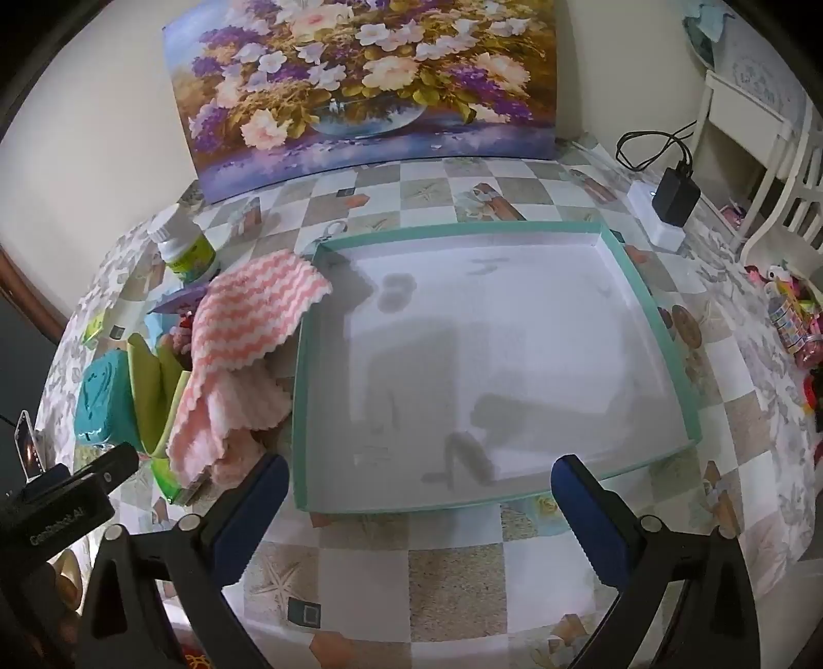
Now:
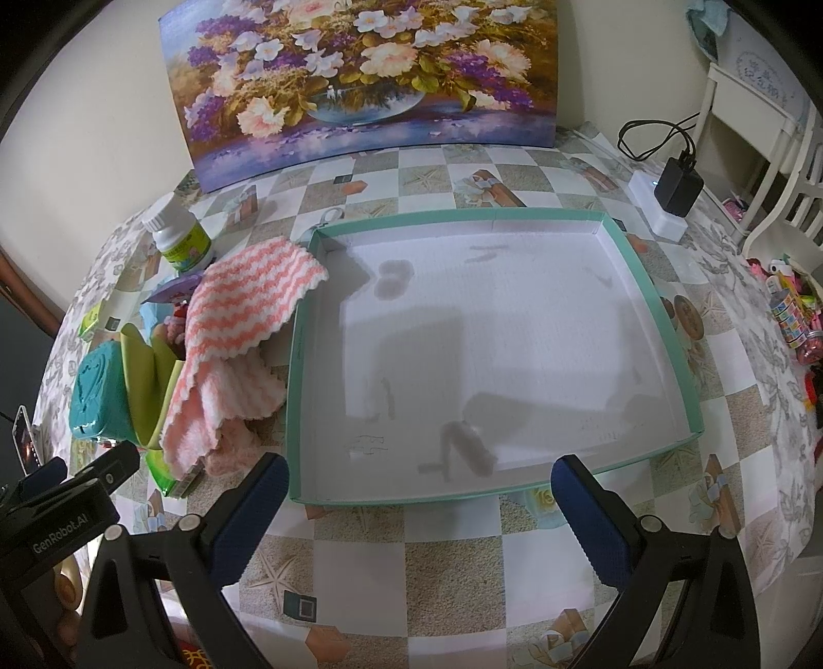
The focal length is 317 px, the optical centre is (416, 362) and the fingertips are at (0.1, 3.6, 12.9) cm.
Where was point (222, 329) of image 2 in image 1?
[229, 340]
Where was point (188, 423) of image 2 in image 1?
[195, 432]
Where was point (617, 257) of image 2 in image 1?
[615, 268]
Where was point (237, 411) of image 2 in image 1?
[243, 422]
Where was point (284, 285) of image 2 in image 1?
[289, 298]
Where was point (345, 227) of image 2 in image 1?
[348, 240]
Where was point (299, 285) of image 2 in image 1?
[303, 298]
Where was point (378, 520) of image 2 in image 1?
[383, 528]
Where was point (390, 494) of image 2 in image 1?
[394, 503]
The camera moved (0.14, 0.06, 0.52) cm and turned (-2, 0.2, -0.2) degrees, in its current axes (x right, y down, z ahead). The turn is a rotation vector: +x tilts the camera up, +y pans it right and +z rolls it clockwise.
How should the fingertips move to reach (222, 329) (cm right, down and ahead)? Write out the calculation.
In image 1: (229, 340)
Lens distortion: too large to triangulate
Depth ≈ 20.0 cm
Right of the camera ≈ -14.2 cm
Down from the camera ≈ -2.5 cm
From the fingertips = (right, down, depth) − fingertips = (-14.2, -2.5, 20.0) − (0.1, 3.6, 12.9) = (-14.3, -6.1, 7.1) cm
Between the fingers? no
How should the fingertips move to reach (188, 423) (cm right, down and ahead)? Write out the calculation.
In image 1: (195, 432)
Lens distortion: too large to triangulate
Depth ≈ 17.0 cm
Right of the camera ≈ -15.4 cm
Down from the camera ≈ 4.1 cm
From the fingertips = (right, down, depth) − fingertips = (-15.4, 4.1, 17.0) − (0.1, 3.6, 12.9) = (-15.5, 0.5, 4.1) cm
Between the fingers? no
